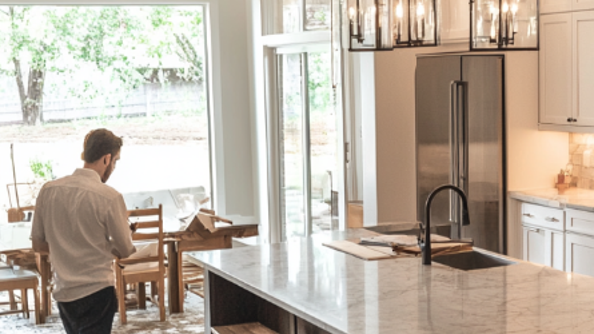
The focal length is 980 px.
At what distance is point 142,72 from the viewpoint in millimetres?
10407

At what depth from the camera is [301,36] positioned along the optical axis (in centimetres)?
929

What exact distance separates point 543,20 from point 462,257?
2.56 m

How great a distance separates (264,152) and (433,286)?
611cm

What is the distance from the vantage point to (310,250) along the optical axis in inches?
207

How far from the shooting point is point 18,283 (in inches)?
298

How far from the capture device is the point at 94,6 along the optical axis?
400 inches

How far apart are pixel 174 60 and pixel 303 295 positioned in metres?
6.70

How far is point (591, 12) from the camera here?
644 centimetres

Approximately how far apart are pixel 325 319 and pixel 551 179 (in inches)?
155

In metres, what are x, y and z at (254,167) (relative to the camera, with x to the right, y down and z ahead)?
(-0.45, 0.01, 10.63)

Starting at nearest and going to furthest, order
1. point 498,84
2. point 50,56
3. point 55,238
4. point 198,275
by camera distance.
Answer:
point 55,238 → point 498,84 → point 198,275 → point 50,56

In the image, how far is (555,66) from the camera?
6.84m

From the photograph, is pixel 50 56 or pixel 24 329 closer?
pixel 24 329

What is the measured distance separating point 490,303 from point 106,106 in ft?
23.3

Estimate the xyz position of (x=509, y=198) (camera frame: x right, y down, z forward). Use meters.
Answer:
(1.54, 0.23, 7.02)

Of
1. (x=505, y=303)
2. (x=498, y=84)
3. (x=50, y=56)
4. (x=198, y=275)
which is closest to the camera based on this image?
(x=505, y=303)

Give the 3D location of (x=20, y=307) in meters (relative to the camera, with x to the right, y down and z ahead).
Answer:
(-2.23, 1.15, 8.26)

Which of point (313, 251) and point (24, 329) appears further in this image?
point (24, 329)

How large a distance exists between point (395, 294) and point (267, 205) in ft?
20.6

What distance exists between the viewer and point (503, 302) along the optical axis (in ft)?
12.8

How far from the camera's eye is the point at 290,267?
4.80 meters
